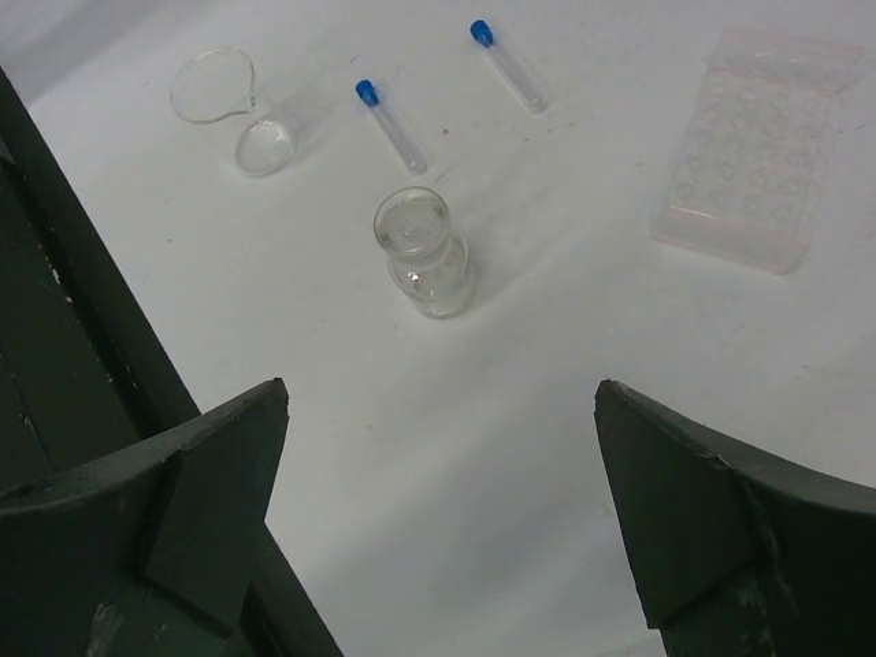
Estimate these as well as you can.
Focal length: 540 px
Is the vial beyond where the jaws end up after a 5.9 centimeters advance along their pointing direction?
Yep
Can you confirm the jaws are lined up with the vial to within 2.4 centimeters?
Nope
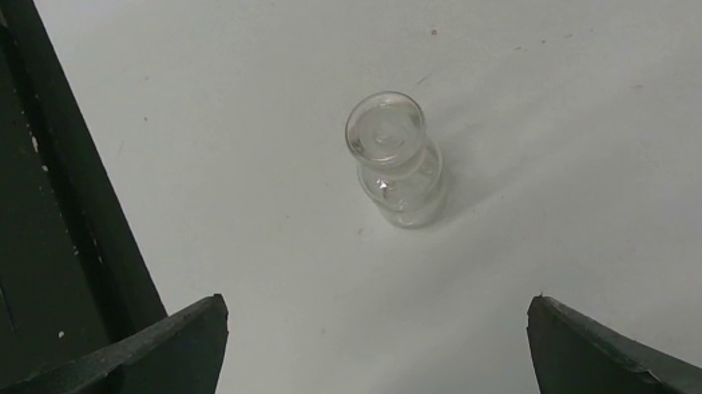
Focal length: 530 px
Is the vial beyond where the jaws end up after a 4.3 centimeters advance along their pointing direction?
Yep
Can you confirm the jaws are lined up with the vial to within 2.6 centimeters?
Nope
